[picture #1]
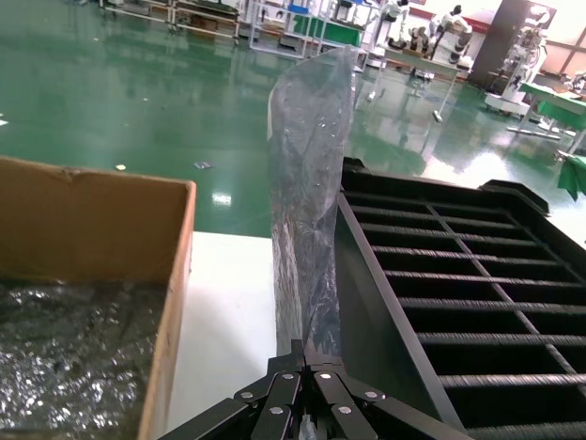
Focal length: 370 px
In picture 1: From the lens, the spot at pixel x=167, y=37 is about 528 centimetres away.
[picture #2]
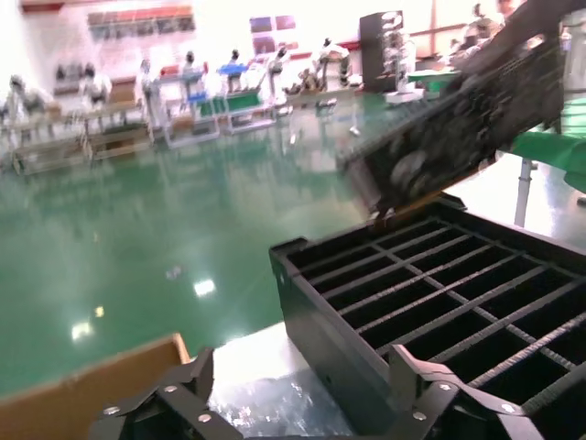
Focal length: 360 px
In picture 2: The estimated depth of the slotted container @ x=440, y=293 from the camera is 44 centimetres.
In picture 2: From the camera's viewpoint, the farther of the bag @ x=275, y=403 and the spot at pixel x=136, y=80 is the spot at pixel x=136, y=80.
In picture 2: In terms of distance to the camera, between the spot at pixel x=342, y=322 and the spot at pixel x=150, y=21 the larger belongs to the spot at pixel x=150, y=21.
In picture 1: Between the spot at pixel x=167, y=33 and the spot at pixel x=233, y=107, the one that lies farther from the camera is the spot at pixel x=167, y=33.
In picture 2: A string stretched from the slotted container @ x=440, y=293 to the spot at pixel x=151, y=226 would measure 301 centimetres.
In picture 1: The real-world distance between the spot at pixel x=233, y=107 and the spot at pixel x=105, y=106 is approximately 110 centimetres.
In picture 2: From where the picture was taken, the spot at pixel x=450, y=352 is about 36 centimetres away.
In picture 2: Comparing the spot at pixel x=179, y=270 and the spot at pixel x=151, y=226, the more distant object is the spot at pixel x=151, y=226.
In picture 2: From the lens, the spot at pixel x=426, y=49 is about 686 centimetres away.
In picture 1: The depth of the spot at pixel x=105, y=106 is 276 centimetres.
